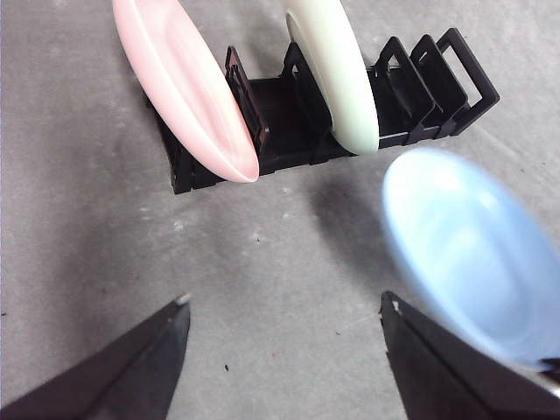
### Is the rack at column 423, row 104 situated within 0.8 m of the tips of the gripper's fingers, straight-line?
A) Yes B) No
A)

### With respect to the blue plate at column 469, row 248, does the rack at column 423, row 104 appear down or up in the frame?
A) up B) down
A)

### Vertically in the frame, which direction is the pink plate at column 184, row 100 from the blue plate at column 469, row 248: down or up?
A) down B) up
B)

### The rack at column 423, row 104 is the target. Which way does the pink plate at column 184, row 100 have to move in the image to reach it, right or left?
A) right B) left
A)

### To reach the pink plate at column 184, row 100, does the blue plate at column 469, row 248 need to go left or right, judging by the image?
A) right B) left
B)

